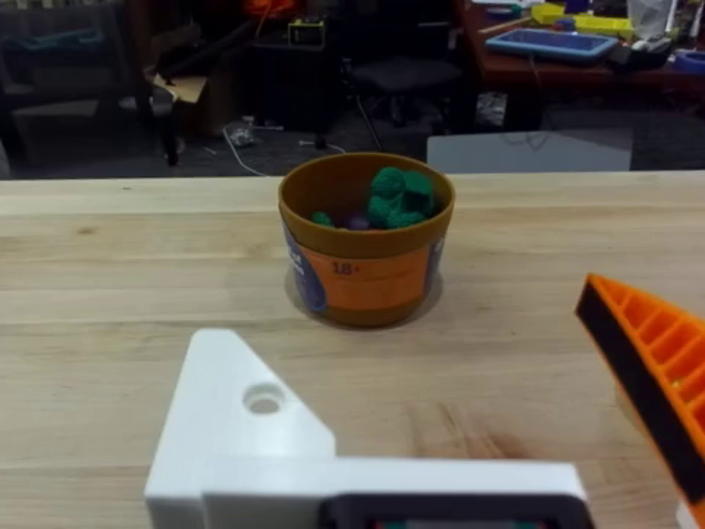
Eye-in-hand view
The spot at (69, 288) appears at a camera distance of 477 mm.
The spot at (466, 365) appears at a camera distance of 407 mm.
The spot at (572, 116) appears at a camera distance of 3031 mm.
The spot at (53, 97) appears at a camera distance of 1732 mm.
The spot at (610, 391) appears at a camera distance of 389 mm.
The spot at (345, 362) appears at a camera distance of 408 mm.
